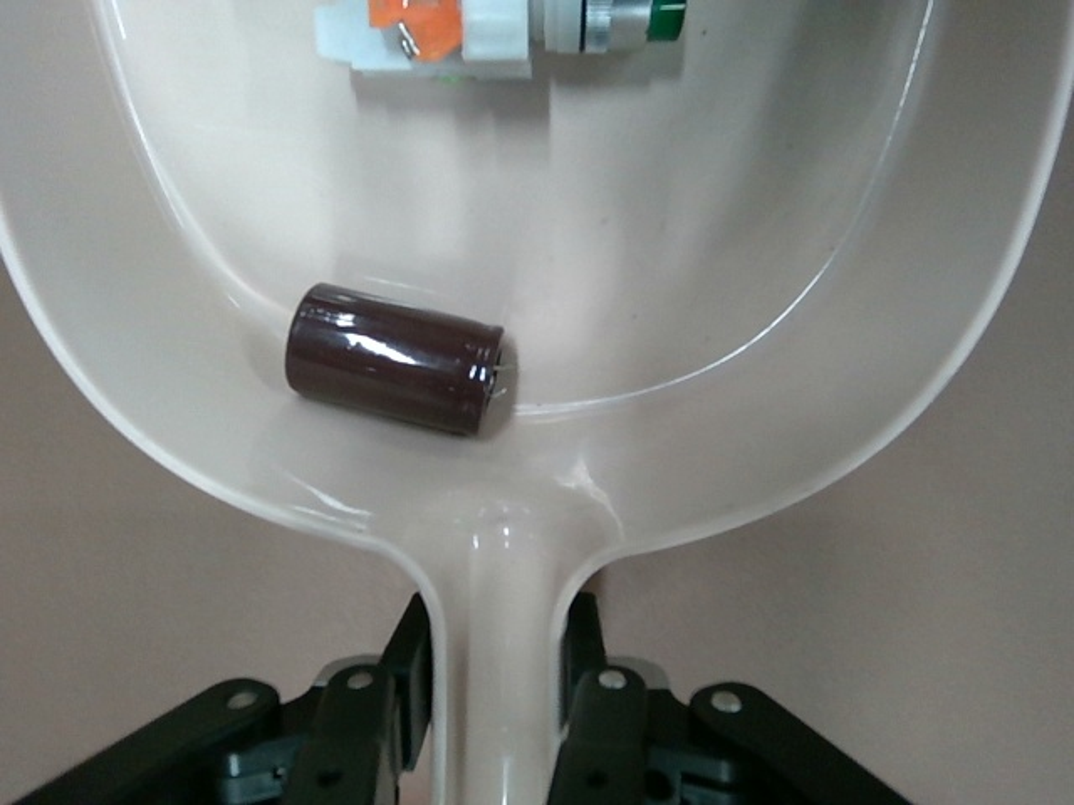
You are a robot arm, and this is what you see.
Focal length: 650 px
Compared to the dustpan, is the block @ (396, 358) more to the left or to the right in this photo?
Left
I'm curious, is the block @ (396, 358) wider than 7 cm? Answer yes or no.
No
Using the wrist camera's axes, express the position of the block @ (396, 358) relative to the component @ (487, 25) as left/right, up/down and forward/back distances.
Left by 2.5 cm / down by 7.8 cm / forward by 1.6 cm
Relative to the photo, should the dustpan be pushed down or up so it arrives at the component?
Up
